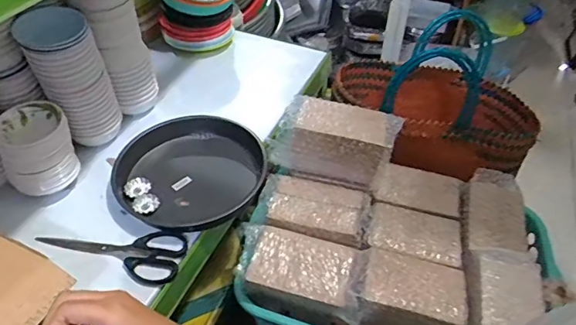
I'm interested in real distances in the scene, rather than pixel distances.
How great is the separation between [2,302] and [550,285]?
68.4cm

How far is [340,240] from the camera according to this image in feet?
2.12

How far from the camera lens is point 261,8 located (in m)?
1.36

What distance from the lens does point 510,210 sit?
69.0 centimetres

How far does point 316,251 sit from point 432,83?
1.795ft

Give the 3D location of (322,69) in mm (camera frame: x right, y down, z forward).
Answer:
(73, -198, 964)

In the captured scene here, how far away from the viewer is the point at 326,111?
681 mm

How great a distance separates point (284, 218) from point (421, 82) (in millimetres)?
519

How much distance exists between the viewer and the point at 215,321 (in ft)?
2.19

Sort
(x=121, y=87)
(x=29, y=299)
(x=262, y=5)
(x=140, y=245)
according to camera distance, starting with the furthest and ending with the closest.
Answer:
(x=262, y=5), (x=121, y=87), (x=140, y=245), (x=29, y=299)

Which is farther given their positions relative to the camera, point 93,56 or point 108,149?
point 108,149

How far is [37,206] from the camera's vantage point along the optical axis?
0.64 meters

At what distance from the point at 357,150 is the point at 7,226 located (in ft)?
1.63

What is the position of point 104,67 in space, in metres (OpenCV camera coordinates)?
(-0.270, -0.139, 0.668)

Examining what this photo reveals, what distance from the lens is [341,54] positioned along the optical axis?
224.0 cm

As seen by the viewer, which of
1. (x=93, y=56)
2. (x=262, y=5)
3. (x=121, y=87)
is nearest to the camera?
(x=93, y=56)

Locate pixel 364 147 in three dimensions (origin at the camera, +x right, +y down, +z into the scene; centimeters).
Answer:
(10.9, -2.1, 64.5)

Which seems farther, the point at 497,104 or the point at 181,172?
the point at 497,104

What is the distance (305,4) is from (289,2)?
0.22m

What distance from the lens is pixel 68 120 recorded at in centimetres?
64.5

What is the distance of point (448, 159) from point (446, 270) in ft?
0.83

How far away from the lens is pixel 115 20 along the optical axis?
0.66m

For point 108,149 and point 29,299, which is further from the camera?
point 108,149
